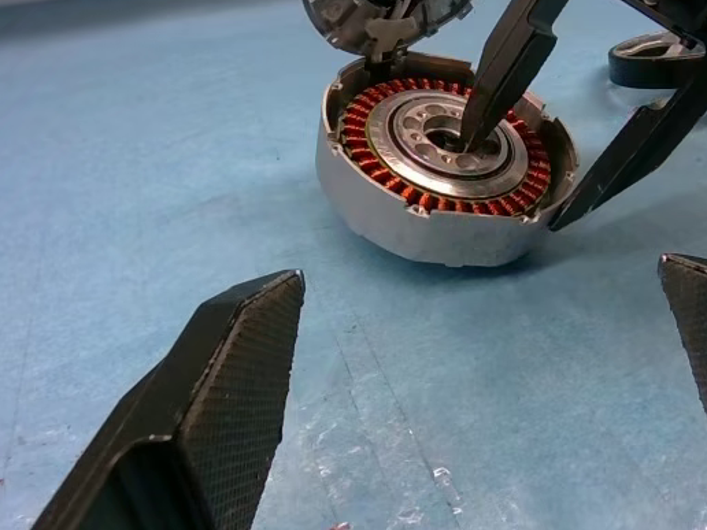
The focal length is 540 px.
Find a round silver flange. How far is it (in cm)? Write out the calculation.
Position in the image: (413, 129)
Opposite edges: (373, 111), (522, 179)
Apparent size = √((522 − 373)² + (179 − 111)²) = 164 px
Real size ≈ 5.9 cm
Distance = focal length × real size ÷ apparent size = 540 × 5.9 ÷ 164 = 19.4 cm
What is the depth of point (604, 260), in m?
0.189
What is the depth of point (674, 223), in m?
0.203
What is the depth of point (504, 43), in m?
0.184
